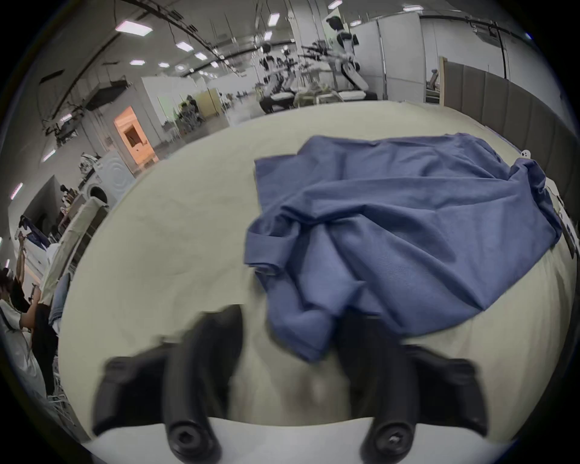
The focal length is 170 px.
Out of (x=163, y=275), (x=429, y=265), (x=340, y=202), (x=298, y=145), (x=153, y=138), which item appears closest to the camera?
(x=429, y=265)

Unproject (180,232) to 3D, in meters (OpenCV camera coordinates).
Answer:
(-0.160, 0.000, 0.217)

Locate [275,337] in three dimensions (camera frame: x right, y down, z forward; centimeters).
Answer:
(-1.1, 7.7, 11.1)

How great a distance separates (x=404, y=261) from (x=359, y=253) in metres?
0.032

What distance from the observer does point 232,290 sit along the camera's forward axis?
0.143m

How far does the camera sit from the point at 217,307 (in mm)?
135

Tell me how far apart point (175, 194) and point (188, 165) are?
0.174m

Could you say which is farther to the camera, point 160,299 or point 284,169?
point 284,169

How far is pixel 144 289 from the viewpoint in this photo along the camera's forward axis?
0.531 ft

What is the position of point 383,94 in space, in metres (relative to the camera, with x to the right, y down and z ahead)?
(1.757, -2.615, 2.204)

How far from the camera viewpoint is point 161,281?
0.165 m

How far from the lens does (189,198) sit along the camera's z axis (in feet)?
0.914

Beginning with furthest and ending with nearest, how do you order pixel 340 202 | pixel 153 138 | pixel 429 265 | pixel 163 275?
pixel 153 138, pixel 163 275, pixel 340 202, pixel 429 265

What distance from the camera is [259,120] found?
0.611 meters

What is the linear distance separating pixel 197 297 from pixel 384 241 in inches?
6.66

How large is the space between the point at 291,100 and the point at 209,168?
3471 mm

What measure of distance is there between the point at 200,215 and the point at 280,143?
0.236 meters

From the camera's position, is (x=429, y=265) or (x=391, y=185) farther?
(x=391, y=185)

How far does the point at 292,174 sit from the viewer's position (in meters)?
0.236

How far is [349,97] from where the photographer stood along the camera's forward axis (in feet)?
5.516

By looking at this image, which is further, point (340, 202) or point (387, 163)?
point (387, 163)

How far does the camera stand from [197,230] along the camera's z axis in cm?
21.0

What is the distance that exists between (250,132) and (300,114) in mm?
206
